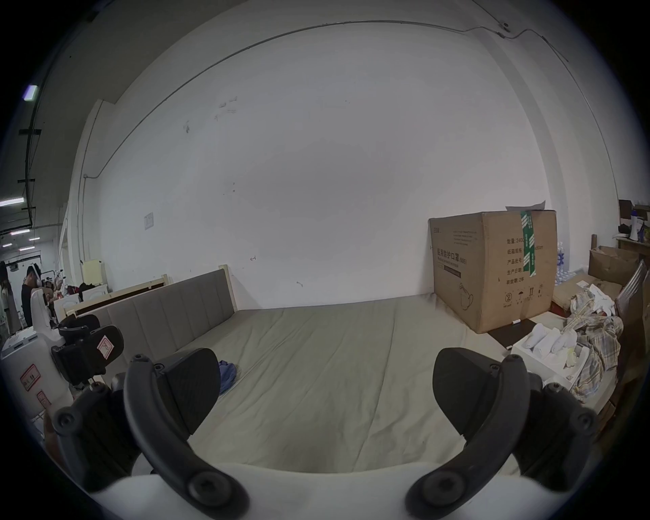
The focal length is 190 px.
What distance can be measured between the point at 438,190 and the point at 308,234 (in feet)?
3.04

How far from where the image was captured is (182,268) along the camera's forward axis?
1.50 meters

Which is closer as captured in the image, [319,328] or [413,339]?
[413,339]

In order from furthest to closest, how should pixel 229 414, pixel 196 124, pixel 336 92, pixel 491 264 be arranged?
pixel 196 124 → pixel 336 92 → pixel 491 264 → pixel 229 414

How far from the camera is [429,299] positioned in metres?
1.06

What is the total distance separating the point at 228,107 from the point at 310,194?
1.22 meters

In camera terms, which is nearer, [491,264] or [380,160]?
[491,264]

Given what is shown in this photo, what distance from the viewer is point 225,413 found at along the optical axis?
1.324 feet

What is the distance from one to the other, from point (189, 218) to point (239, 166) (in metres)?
0.67

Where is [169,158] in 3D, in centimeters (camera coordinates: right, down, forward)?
(-162.7, -106.3, 139.4)

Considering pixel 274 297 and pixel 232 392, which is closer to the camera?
pixel 232 392

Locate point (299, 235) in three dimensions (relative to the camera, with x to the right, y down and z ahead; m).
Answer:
(-0.169, -0.164, 1.277)

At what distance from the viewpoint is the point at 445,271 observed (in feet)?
3.17

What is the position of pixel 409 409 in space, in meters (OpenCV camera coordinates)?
(0.220, 0.390, 0.370)

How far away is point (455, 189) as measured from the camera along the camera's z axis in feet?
3.44

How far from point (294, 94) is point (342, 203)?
99.4 cm

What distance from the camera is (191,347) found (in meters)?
0.83

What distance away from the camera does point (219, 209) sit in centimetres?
135.3

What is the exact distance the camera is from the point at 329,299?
1303mm

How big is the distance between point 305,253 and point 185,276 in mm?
1218

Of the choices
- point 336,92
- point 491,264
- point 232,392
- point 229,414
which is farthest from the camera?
point 336,92

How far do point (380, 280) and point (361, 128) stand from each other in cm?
105.1

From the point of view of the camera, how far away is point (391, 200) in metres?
1.15
